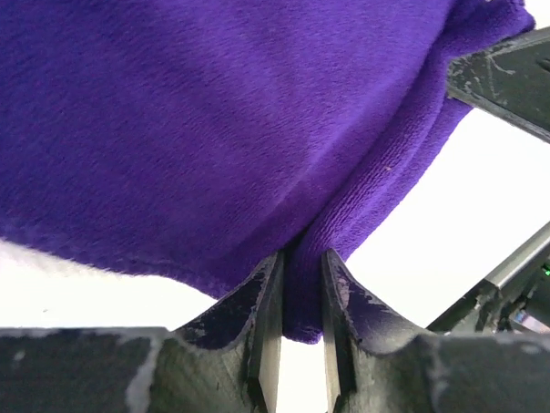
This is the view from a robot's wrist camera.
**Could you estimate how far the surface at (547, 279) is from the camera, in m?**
0.399 metres

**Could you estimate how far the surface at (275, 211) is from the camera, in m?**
0.135 metres

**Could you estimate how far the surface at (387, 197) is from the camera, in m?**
0.157 metres

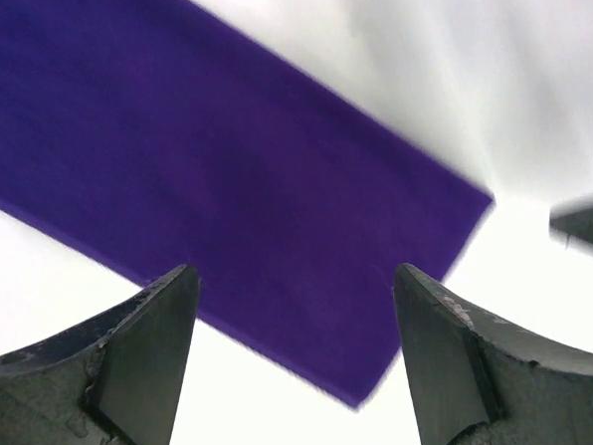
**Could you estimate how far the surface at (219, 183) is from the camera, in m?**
0.239 metres

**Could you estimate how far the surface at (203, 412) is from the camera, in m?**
0.257 metres

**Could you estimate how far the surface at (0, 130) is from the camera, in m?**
0.231 metres

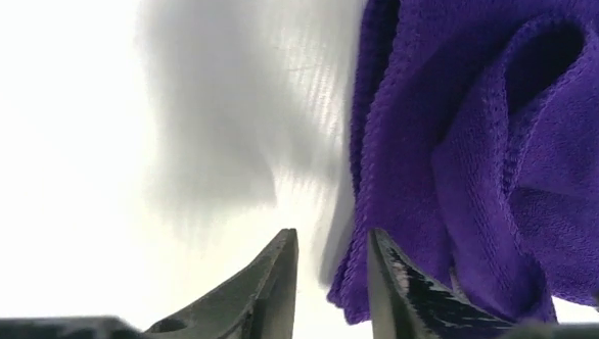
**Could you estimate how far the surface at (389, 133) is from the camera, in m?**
0.142 metres

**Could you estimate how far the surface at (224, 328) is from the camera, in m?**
0.072 metres

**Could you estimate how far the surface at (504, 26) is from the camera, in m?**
0.134 metres

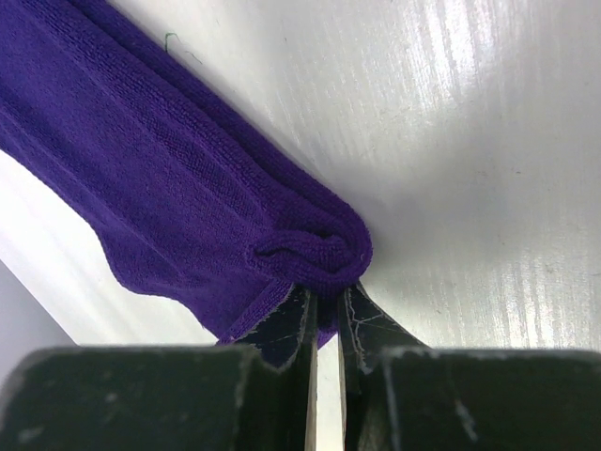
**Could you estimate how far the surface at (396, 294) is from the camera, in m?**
0.141 metres

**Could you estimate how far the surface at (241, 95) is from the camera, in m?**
0.132 metres

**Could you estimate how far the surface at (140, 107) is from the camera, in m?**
0.153 metres

